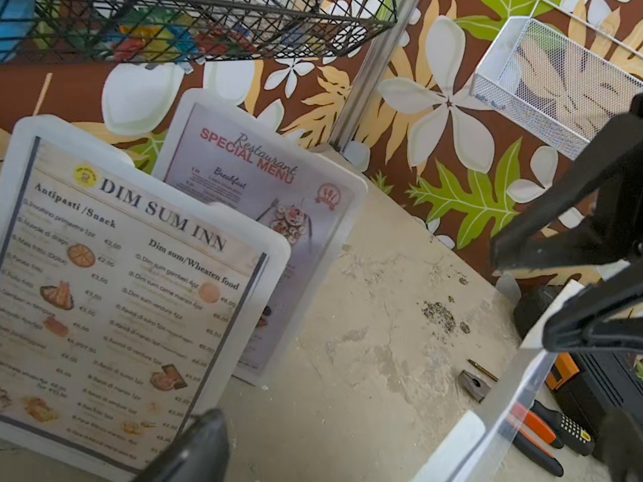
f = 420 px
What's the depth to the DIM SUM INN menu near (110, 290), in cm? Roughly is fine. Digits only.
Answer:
31
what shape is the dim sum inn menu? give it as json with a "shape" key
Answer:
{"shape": "rectangle with rounded corners"}
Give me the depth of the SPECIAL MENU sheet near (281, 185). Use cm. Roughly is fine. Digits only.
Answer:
38
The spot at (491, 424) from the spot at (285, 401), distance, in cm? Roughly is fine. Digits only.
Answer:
34
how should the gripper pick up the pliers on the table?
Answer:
grip them by the handles and keep clear of the metal jaws.
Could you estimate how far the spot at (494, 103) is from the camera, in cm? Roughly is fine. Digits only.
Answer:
55
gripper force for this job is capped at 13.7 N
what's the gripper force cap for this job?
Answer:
the gripper force is capped at 13.7 N.
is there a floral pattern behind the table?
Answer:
yes, big flowers and leaves
